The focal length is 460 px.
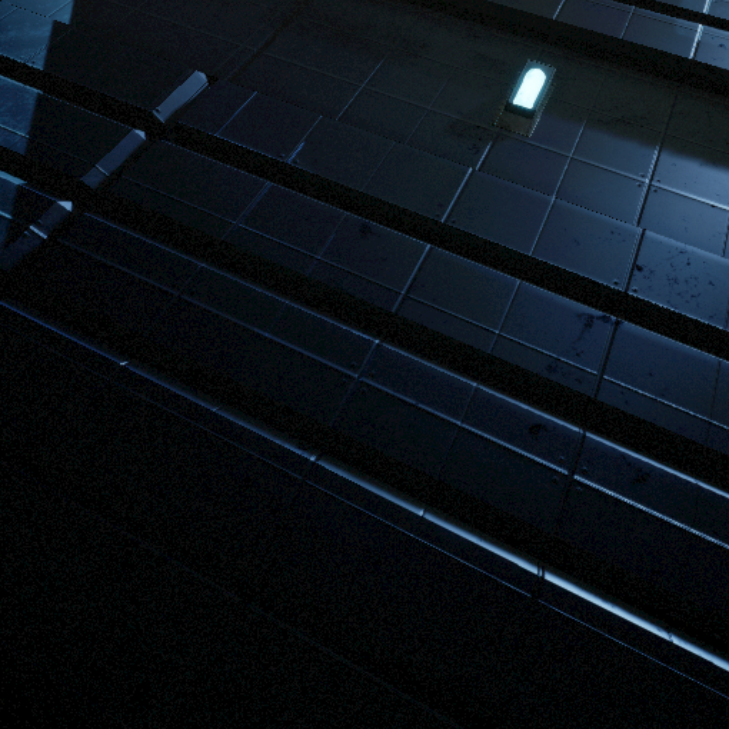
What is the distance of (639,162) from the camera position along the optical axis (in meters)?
4.13

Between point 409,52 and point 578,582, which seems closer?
point 578,582

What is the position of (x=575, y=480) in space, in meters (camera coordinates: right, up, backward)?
(1.33, -0.73, -2.84)

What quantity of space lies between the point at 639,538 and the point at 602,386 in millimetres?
959

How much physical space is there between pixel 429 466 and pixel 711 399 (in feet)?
6.57

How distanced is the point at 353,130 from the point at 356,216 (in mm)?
992

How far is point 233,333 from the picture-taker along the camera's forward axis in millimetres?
3334

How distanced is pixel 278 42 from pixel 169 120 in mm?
1669

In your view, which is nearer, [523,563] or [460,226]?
[523,563]

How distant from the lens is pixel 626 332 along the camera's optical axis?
3.22 m

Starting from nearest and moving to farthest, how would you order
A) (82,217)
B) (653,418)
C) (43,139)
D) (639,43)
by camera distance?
1. (653,418)
2. (82,217)
3. (43,139)
4. (639,43)

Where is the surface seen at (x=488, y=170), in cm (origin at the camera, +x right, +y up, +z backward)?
(117, 183, -415)

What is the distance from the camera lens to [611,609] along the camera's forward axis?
258cm

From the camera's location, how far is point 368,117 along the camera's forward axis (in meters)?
4.47

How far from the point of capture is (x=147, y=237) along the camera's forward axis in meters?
3.76

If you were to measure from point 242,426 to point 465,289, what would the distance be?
1.87 metres

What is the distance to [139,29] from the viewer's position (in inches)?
201

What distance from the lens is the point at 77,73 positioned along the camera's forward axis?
4.51m

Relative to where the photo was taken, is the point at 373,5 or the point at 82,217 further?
the point at 373,5

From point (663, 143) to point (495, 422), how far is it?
353cm

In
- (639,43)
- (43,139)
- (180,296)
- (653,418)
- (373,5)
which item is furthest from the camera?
(373,5)

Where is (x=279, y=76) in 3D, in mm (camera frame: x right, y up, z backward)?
(-894, 3064, -4749)

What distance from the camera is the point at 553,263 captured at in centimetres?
347
